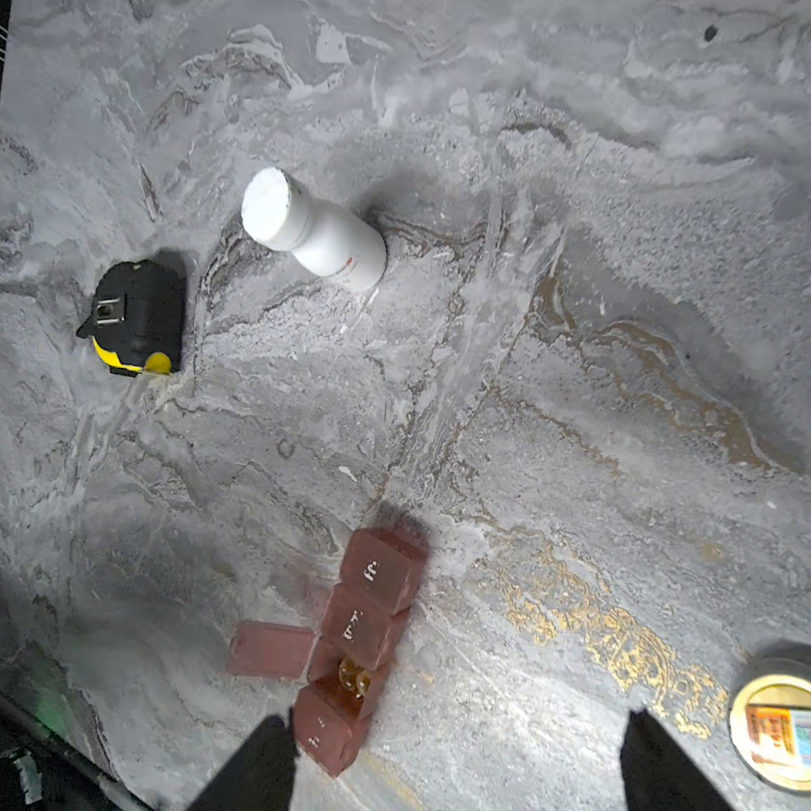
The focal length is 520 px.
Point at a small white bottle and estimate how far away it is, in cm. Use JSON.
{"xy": [300, 225], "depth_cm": 23.7}
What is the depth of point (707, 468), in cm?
21.0
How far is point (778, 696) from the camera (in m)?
0.18
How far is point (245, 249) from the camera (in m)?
0.35
